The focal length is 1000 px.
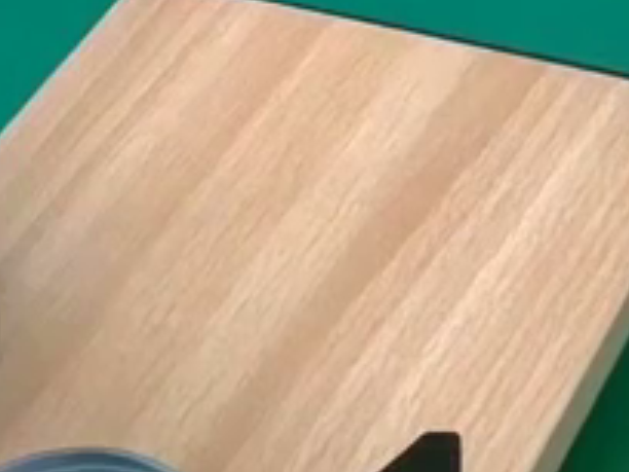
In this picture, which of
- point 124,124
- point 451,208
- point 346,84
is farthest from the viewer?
point 124,124

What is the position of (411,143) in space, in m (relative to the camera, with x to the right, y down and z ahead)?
(0.024, -0.022, 0.240)

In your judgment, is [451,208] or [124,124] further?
[124,124]

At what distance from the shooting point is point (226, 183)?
25.8cm

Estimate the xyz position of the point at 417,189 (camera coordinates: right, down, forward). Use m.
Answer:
(0.024, -0.010, 0.231)

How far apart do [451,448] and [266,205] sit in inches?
6.18

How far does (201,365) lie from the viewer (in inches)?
8.93

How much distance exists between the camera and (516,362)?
0.19m

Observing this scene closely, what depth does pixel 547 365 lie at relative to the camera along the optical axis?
19.1 centimetres

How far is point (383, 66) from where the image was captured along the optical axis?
0.26 m

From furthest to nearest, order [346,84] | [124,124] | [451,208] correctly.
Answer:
[124,124] → [346,84] → [451,208]

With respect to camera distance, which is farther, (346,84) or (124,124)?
(124,124)

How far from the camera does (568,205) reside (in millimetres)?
211

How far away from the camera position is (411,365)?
0.20 meters

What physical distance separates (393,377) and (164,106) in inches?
4.66

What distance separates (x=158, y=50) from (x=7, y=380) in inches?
4.17

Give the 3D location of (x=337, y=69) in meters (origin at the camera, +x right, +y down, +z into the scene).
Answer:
(0.007, -0.043, 0.266)

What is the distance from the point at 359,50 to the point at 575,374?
0.12 metres

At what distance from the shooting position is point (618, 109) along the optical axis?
0.720 feet

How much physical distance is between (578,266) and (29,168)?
0.534ft

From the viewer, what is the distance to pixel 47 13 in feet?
1.39

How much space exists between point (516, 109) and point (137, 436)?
11.2 cm
